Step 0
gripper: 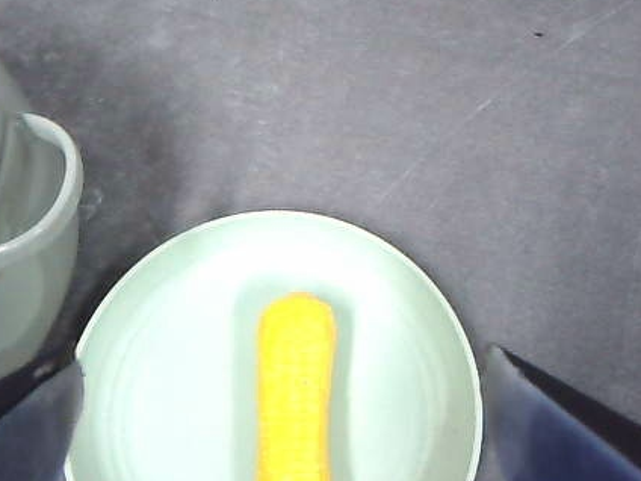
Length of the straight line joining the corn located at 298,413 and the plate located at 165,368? About 8.6cm
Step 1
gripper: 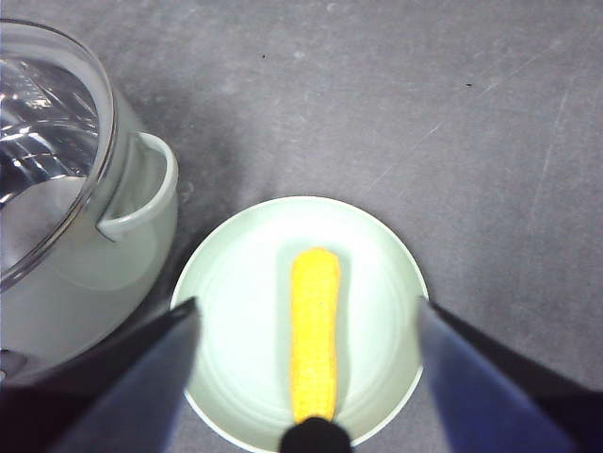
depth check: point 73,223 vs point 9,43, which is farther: Point 9,43
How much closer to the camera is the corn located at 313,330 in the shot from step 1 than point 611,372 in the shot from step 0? 5.4cm
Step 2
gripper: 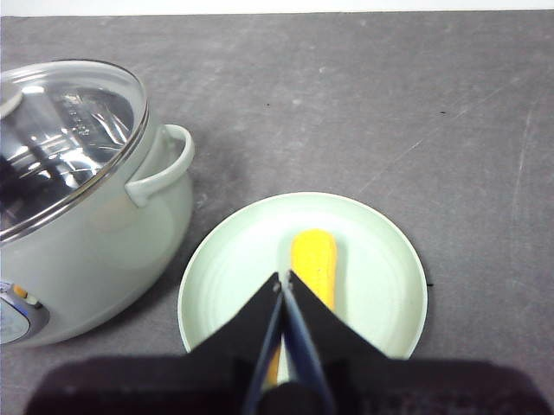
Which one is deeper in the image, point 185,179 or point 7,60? Point 7,60
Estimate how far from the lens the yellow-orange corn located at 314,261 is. About 31.5cm
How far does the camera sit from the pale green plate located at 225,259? About 36.7cm
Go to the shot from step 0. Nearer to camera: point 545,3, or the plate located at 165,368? The plate located at 165,368
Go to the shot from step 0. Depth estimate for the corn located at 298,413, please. About 31.1cm
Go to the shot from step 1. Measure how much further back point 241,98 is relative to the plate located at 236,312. About 11.2cm
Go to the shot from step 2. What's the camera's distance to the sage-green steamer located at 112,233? About 28.4cm
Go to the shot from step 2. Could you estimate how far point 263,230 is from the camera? About 38.4cm
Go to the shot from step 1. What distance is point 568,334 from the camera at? About 33.3cm
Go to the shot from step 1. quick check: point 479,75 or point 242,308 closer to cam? Point 242,308
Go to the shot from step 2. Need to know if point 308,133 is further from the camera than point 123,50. Nope
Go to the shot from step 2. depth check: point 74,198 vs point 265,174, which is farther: Point 265,174
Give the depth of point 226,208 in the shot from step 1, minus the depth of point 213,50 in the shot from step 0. -6.4cm
